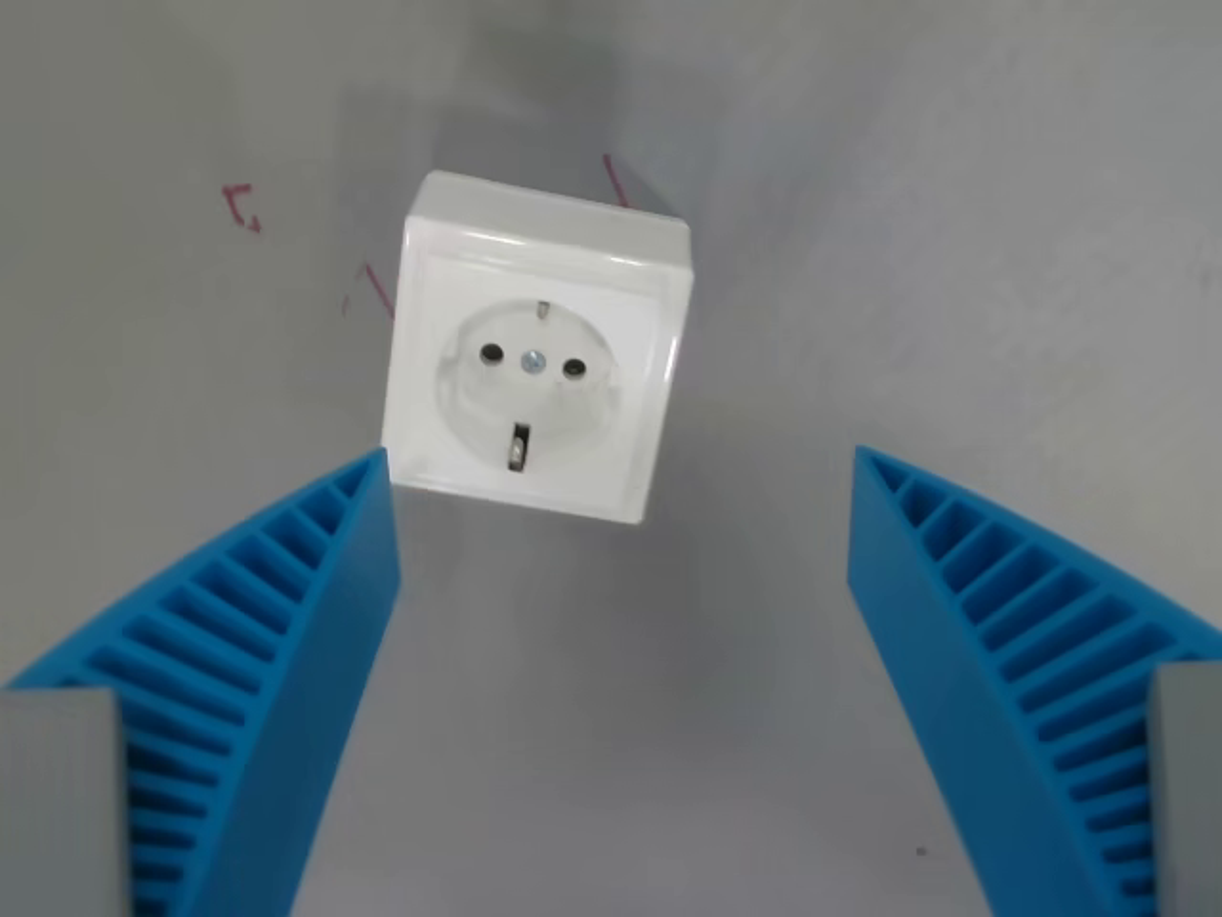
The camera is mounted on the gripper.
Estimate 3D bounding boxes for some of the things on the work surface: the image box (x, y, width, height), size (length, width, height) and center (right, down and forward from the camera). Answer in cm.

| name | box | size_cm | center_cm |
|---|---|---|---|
| white power socket | [382, 172, 311, 350] | [6.2, 5.9, 5.1] | [-1.7, -2.8, 26.7] |

